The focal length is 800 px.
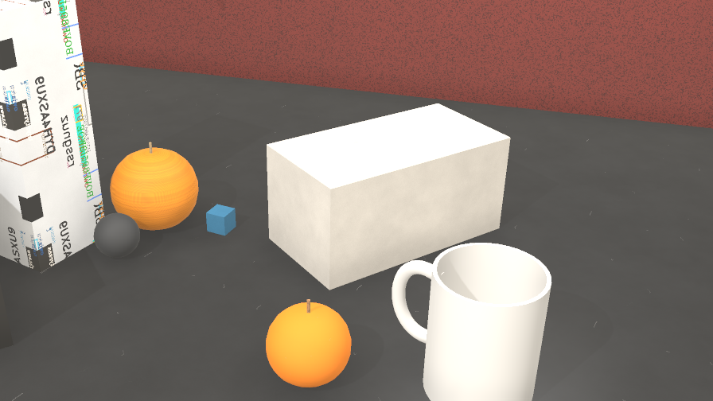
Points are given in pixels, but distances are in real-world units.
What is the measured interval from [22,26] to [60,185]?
14.2cm

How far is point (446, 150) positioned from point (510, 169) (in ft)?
0.724

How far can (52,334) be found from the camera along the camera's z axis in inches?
24.34

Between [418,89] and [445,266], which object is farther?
[418,89]

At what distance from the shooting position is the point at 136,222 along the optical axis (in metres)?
0.736

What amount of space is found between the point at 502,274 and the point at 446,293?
76 millimetres

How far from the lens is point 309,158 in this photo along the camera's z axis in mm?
685

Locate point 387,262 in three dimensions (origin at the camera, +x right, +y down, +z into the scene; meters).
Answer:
(0.027, 0.055, 0.710)

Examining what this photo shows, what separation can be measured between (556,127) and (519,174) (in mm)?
160

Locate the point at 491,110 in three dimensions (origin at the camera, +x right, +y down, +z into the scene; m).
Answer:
(0.180, -0.120, 1.070)

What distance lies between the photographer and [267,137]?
0.971m

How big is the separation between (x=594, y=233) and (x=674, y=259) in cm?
7.8

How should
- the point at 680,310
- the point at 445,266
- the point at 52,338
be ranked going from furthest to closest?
the point at 680,310 > the point at 52,338 > the point at 445,266

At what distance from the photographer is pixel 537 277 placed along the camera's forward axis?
550 millimetres

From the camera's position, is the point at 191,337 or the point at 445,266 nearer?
the point at 445,266

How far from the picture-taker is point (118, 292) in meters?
0.671

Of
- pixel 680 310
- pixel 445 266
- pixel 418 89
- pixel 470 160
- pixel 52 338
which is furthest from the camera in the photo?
pixel 418 89

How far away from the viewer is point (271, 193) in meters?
0.727

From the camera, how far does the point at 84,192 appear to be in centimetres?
71.5

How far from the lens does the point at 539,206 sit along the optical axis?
0.829 metres

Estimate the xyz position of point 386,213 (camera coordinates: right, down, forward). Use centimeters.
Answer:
(2.5, 1.1, 68.4)

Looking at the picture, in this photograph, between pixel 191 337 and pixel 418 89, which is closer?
pixel 191 337

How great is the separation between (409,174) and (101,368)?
29.0cm
